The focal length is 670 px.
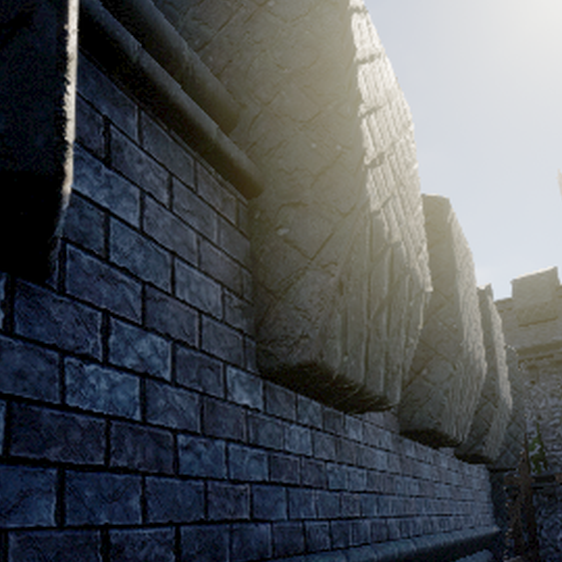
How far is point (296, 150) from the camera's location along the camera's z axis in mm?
3050

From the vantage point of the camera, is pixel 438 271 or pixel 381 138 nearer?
pixel 381 138

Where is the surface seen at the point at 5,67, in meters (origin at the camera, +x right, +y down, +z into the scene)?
(-0.48, -0.36, 1.19)

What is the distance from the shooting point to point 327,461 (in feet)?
11.2

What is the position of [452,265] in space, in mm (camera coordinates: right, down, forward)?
(1254, -74, 5314)

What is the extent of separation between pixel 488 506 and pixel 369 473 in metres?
5.89

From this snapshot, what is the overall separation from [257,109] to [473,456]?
5.29 m

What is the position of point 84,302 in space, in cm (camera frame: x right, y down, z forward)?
(-55, 6, 180)

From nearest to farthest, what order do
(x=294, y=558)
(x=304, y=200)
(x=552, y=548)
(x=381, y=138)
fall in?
1. (x=294, y=558)
2. (x=304, y=200)
3. (x=381, y=138)
4. (x=552, y=548)

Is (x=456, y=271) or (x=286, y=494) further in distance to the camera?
(x=456, y=271)

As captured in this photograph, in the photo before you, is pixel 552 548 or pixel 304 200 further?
pixel 552 548

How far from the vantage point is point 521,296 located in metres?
27.3

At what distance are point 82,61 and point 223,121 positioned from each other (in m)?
1.13

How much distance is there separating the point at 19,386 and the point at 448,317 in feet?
13.5

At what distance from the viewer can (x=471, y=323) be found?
5.67 m

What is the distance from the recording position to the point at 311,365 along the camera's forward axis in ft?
9.02

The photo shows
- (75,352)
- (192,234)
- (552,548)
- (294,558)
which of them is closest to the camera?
(75,352)

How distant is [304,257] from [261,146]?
1.92 ft

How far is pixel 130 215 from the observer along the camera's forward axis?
2.13 m

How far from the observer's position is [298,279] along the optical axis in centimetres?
286

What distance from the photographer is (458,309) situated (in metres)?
5.19

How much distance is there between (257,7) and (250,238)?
3.67 ft

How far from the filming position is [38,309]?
63.9 inches
